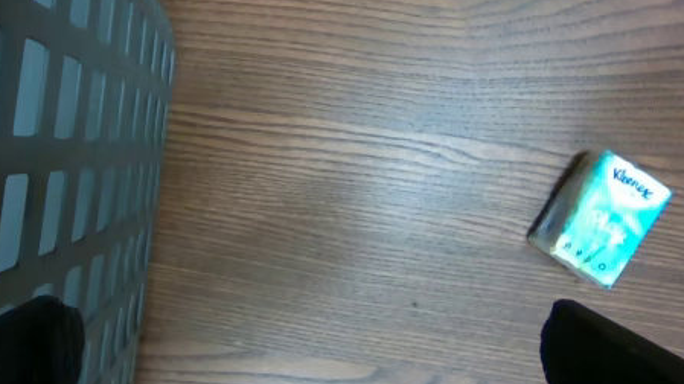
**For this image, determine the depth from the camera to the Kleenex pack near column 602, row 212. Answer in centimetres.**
30.6

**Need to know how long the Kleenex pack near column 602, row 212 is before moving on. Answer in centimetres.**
7.6

